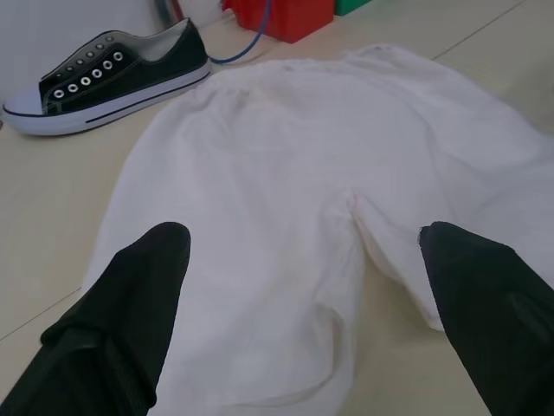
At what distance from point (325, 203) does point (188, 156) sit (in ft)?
0.475

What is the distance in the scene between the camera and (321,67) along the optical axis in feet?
1.404

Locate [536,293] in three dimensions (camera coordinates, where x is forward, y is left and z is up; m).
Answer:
(0.062, -0.048, -0.015)

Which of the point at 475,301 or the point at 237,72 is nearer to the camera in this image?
the point at 475,301

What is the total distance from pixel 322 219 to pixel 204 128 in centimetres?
17.2

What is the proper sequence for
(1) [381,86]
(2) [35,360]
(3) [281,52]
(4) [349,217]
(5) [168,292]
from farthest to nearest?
1. (3) [281,52]
2. (1) [381,86]
3. (4) [349,217]
4. (5) [168,292]
5. (2) [35,360]

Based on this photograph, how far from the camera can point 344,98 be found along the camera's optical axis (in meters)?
0.374

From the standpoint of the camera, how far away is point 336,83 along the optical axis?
15.48 inches

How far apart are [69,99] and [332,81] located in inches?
12.35

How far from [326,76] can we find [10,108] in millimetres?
374

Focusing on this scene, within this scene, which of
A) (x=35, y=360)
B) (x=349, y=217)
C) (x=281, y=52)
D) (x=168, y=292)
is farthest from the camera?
(x=281, y=52)

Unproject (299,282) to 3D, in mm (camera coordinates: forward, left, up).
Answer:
(239, -15, -50)

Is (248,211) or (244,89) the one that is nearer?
(248,211)

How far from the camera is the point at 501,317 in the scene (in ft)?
0.211

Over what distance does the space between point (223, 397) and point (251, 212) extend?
0.140 meters

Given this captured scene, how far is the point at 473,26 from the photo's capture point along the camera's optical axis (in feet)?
1.637

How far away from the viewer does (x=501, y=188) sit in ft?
0.920

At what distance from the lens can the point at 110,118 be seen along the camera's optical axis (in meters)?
0.431

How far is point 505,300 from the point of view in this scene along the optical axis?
0.063 m

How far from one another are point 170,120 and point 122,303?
1.156 ft

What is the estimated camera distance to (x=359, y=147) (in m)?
0.324

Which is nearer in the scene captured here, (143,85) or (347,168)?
(347,168)

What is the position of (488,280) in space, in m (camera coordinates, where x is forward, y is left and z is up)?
(0.068, -0.043, -0.014)
